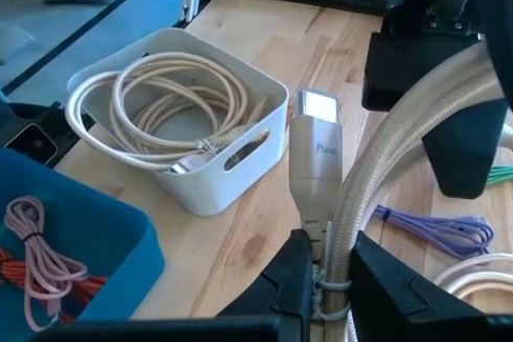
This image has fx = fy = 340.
[request] in this photo, which way does the white bin near (207,188) have to slide to end up at the white connector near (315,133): right or left?
[reply] right
[request] Tell me: is the white connector closer to or farther from the camera than the white bin near (207,188)?
[reply] closer
[request] To get the white bin near (207,188) onto the white connector, is the required image direction down or up?
[reply] up
[request] is a 30 millimeters opening between the fingers wide enough for the white connector? (yes/no)
[reply] Yes.
